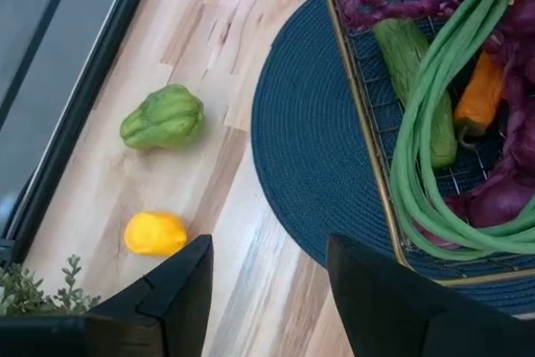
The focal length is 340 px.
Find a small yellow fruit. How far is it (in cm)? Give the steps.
Location: (155, 233)
Edges: (124, 232), (186, 235)
Span in the image = √((186 - 124)² + (235 - 232)²) = 62 px
True span ≈ 6.5 cm
Depth = focal length × true span / span in the image = 340 × 6.5 / 62 = 35.6 cm
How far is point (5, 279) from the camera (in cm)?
28.0
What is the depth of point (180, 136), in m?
0.360
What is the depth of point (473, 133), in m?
0.298
